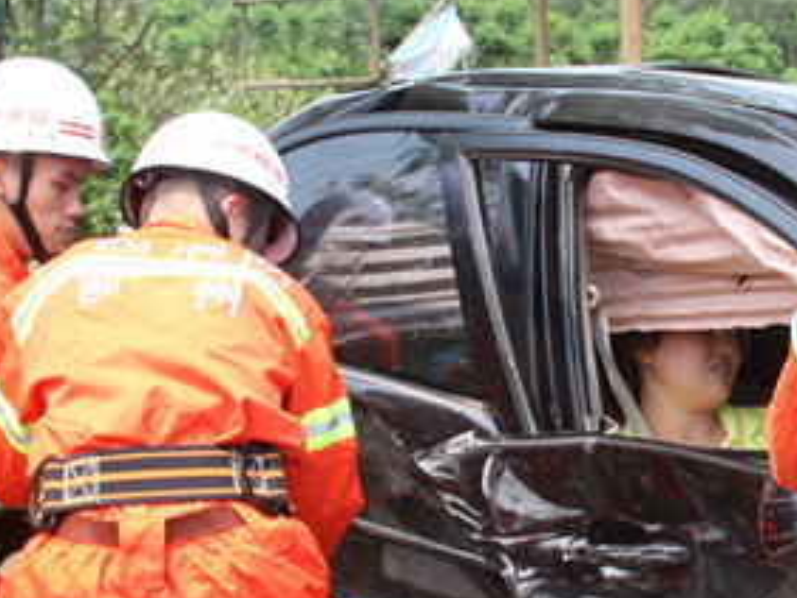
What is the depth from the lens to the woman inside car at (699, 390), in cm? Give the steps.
Opposite edges: (614, 339), (764, 446)
Actual size across the view ~ 37.5 cm
Size in pixels = sqrt((764 - 614)**2 + (446 - 339)**2) = 184 px
Focal length ~ 1520 px
Distance = focal length * actual size / size in pixels = 1520 * 37.5 / 184 = 309.8 cm
